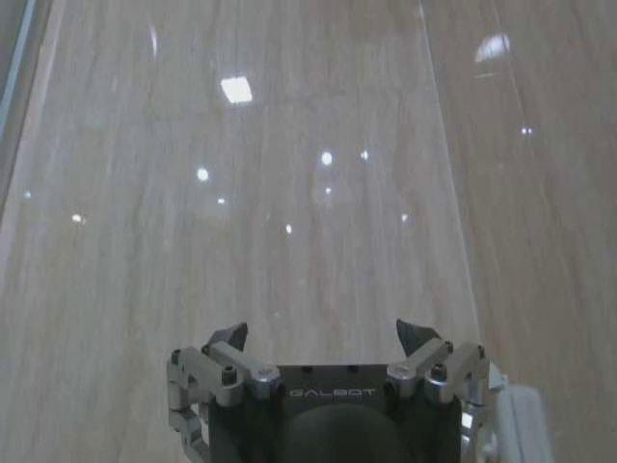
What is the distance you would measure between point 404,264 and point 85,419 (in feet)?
2.21

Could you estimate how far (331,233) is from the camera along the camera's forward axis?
654 millimetres

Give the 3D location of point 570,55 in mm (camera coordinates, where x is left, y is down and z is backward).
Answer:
(-272, -145, -326)

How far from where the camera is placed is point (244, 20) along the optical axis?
0.83 meters

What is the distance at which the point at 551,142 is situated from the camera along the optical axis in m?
0.36

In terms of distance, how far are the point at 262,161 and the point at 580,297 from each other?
0.58 meters

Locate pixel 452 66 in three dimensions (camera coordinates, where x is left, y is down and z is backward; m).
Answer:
(-0.282, -0.262, -0.627)

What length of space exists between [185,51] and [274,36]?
240 millimetres

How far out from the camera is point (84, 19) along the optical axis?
2.907 feet

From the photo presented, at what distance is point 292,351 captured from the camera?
0.60 metres

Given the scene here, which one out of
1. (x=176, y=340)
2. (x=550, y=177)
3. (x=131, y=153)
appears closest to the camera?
(x=550, y=177)

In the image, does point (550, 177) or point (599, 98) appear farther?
point (550, 177)

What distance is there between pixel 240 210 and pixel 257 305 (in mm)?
165

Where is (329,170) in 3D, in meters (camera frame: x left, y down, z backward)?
(-0.035, -0.113, -0.692)

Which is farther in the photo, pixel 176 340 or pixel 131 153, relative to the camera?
pixel 131 153

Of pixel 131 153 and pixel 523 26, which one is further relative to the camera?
pixel 131 153

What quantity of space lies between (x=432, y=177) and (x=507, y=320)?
0.27 metres

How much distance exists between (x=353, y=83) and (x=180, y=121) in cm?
42.9

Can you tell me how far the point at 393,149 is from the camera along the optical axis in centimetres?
68.8

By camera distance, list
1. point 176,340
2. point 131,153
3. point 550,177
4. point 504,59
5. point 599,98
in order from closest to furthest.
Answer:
point 599,98 < point 550,177 < point 504,59 < point 176,340 < point 131,153

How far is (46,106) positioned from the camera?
0.82 metres

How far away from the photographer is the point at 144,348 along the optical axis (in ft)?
2.06

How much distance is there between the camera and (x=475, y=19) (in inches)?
20.42
